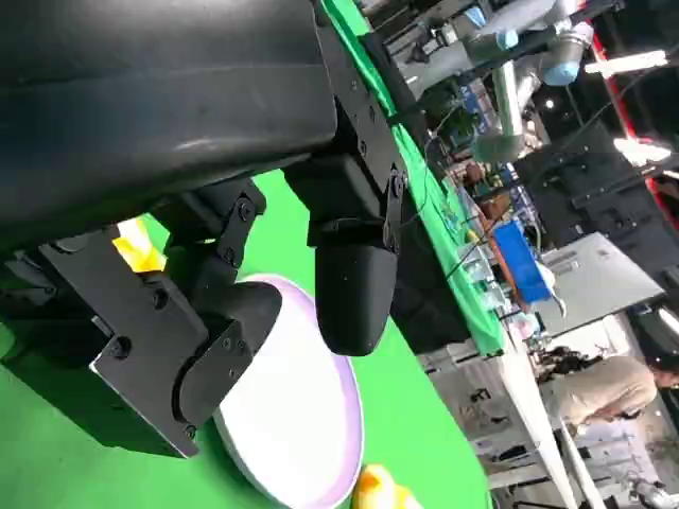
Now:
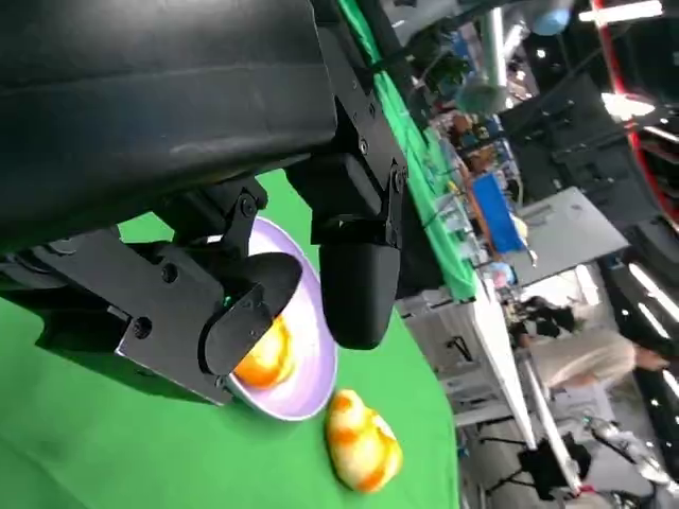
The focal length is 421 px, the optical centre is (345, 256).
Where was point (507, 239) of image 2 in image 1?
[533, 286]
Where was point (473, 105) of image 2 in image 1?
[489, 154]
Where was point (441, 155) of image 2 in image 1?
[459, 203]
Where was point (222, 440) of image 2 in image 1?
out of view
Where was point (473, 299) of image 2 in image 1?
[501, 353]
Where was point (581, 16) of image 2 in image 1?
[587, 68]
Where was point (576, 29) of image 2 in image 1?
[583, 80]
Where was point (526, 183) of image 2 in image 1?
[545, 229]
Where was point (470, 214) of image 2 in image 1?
[491, 261]
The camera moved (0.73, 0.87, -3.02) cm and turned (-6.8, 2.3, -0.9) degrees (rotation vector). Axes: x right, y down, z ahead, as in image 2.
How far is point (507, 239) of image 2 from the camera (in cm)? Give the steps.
Same point in image 1: (533, 286)
Lens distortion: small
Without the rotation = (533, 286) rotated by (6.8, -2.3, 0.9) degrees = (513, 239)
Disparity in x = 513 − 507 = 6 px, too small to triangulate
Estimated depth ≈ 117.8 cm
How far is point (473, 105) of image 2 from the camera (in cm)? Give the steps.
Same point in image 1: (489, 154)
Lens distortion: small
Without the rotation = (489, 154) rotated by (6.8, -2.3, 0.9) degrees = (477, 103)
Disparity in x = 477 − 473 = 4 px, too small to triangulate
Estimated depth ≈ 172.0 cm
